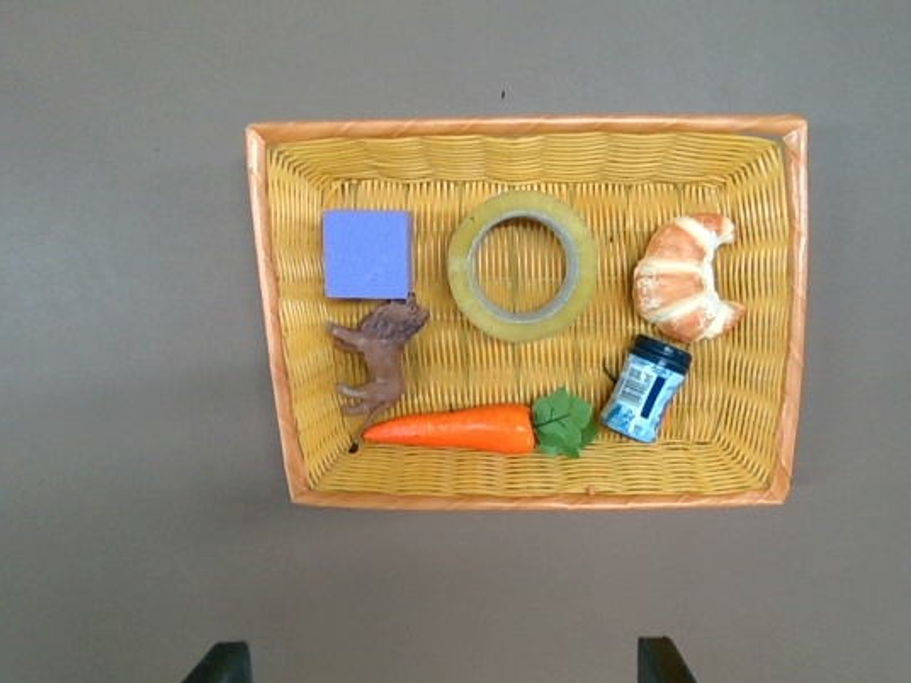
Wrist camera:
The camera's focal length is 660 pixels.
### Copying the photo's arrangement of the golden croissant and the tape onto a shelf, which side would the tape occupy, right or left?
left

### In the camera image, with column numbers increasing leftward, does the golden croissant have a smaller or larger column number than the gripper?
smaller

